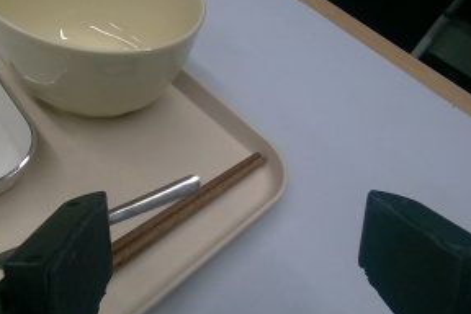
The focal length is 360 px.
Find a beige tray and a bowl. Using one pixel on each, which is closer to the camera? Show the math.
Beige tray: pixel (123, 154), depth: about 20.9 cm
Bowl: pixel (126, 59), depth: about 17.0 cm
Depths: 17.0 < 20.9
Closer to the camera: bowl
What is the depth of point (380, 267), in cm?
8.9
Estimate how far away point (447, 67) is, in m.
1.439
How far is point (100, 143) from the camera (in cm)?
21.0
